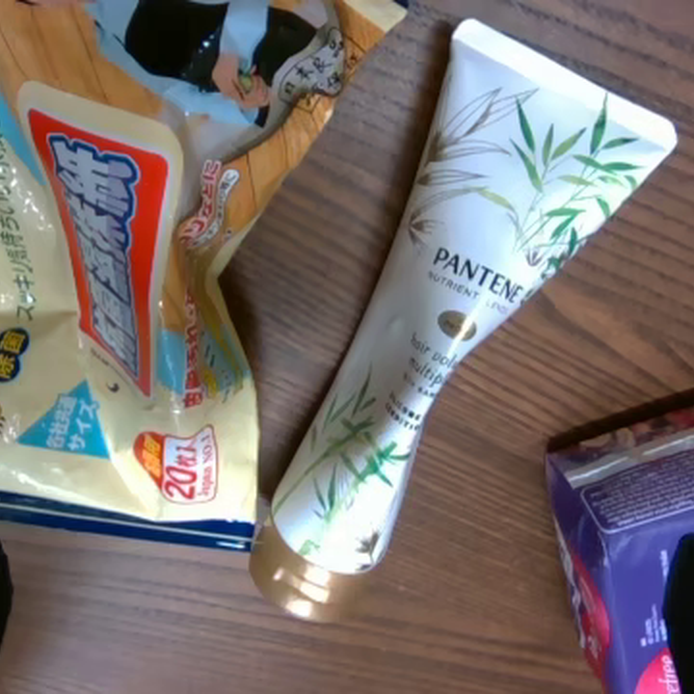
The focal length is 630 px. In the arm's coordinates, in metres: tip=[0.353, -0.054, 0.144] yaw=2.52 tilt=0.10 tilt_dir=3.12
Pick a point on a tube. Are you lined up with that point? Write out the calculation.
Tube: at (544, 147)
Going straight down, the gripper lands at: (289, 281)
Gap right in the picture: about 0.077 m
Gap up in the picture: about 0.051 m
Picture right, in the arm's axes = (cos(yaw), sin(yaw)) = (cos(2.52), sin(2.52)) = (-0.813, 0.582)
Picture up, in the arm's axes = (-sin(yaw), cos(yaw)) = (-0.582, -0.813)
Move = gap right * picture right + gap up * picture up = 0.077 * (-0.813, 0.582) + 0.051 * (-0.582, -0.813) = (-0.092, 0.003) m
Goal = tip + move = (0.353, -0.054) + (-0.092, 0.003) = (0.261, -0.051) m
Distance to move = sqrt((-0.092)^2 + 0.003^2) = 0.092 m
Lined up (within 0.02 m)? 0.092 >= 0.02, so no
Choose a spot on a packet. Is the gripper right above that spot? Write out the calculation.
Packet: at (133, 112)
Going straight down, the gripper lands at: (289, 281)
Gap right in the picture: about -0.039 m
Gap up in the picture: about 0.060 m
Picture right, in the arm's axes = (cos(yaw), sin(yaw)) = (cos(2.52), sin(2.52)) = (-0.813, 0.582)
Picture up, in the arm's axes = (-sin(yaw), cos(yaw)) = (-0.582, -0.813)
Move = gap right * picture right + gap up * picture up = -0.039 * (-0.813, 0.582) + 0.060 * (-0.582, -0.813) = (-0.003, -0.071) m
Goal = tip + move = (0.353, -0.054) + (-0.003, -0.071) = (0.350, -0.125) m
Distance to move = sqrt((-0.003)^2 + (-0.071)^2) = 0.071 m
Lined up (within 0.02 m)? 0.071 >= 0.02, so no
